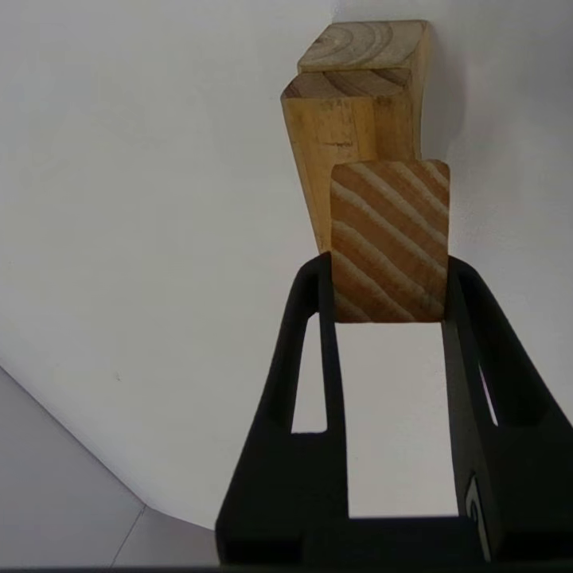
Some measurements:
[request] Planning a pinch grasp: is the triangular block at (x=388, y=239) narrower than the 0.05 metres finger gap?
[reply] Yep.
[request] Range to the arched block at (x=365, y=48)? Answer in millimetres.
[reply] Roughly 130 millimetres.
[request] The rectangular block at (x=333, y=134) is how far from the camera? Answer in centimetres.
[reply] It's about 12.1 centimetres away.
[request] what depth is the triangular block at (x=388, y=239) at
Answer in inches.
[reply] Maybe 4.2 inches.
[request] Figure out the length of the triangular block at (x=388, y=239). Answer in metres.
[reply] Maybe 0.034 metres.
